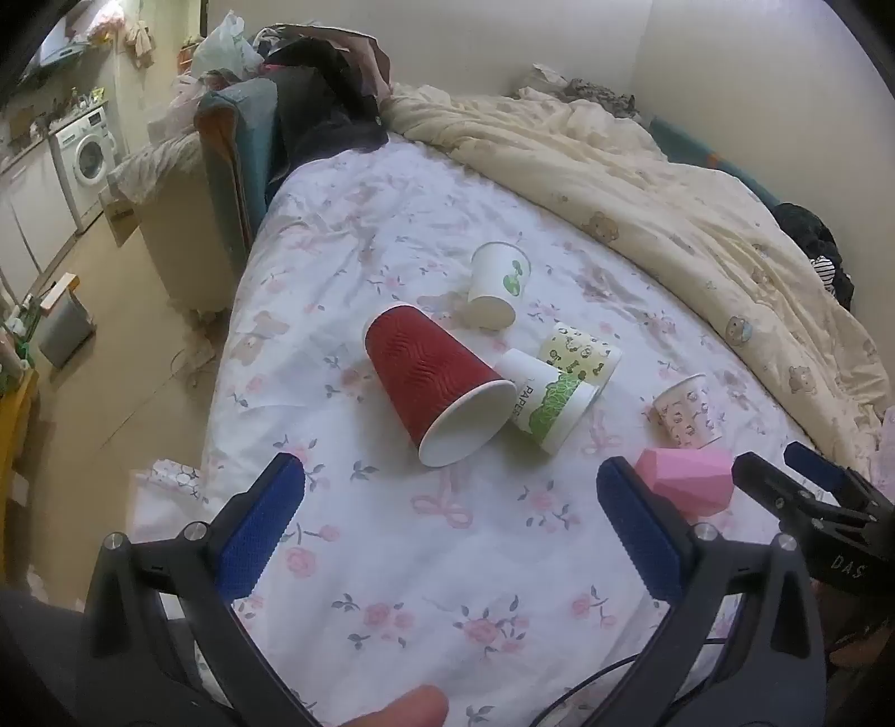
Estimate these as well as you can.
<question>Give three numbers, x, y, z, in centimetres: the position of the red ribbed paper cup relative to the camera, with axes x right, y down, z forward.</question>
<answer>(0.2, 2.6, 21.1)</answer>
